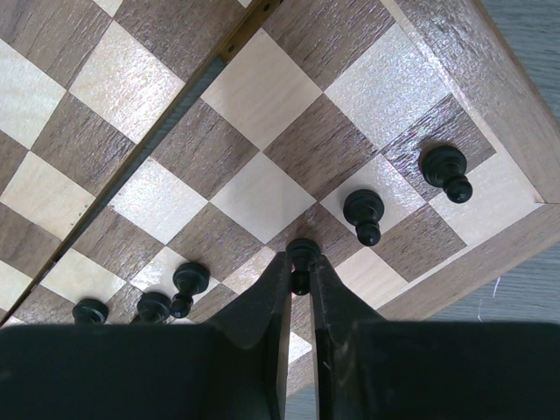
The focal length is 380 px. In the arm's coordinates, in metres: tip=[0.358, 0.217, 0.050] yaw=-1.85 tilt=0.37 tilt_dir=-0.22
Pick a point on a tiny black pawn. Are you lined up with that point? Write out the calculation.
Tiny black pawn: pixel (302, 254)
Spot straight below the gripper: (300, 244)
Error right in the image ≈ 0.001 m
Error up in the image ≈ 0.000 m
Image right, in the arm's axes = (cos(yaw), sin(yaw)) = (cos(-1.85), sin(-1.85)) = (-0.276, -0.961)
Image up, in the arm's axes = (-sin(yaw), cos(yaw)) = (0.961, -0.276)
Move = error right × image right + error up × image up = 0.001 × (-0.276, -0.961) + 0.000 × (0.961, -0.276) = (0.000, -0.001) m
New position = tip + move = (0.358, 0.217) + (0.000, -0.001) = (0.358, 0.216) m
Length of the move = √(0.000² + (-0.001)²) = 0.001 m
Lined up (within 0.02 m)? 0.001 < 0.02, so yes
